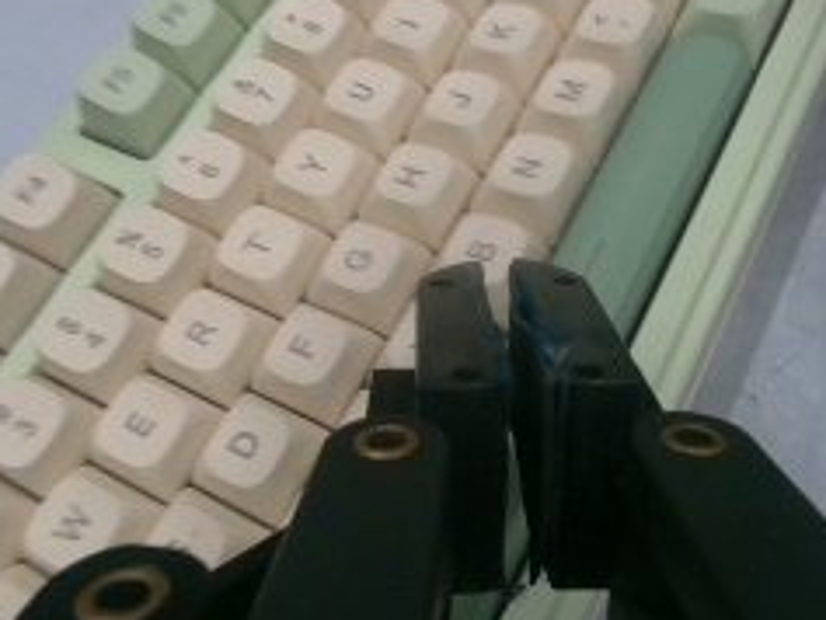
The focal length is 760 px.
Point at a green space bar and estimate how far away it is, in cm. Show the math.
Location: (639, 203)
Edge pixels: (611, 154), (696, 196)
Size in pixels = √((696 - 611)² + (196 - 154)²) = 95 px
Real size ≈ 1.7 cm
Distance from the camera = focal length × real size / size in pixels = 760 × 1.7 / 95 = 13.6 cm
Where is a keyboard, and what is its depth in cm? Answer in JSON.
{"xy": [350, 123], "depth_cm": 14.5}
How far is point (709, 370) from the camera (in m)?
0.14
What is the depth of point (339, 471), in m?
0.07
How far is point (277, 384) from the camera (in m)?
0.13
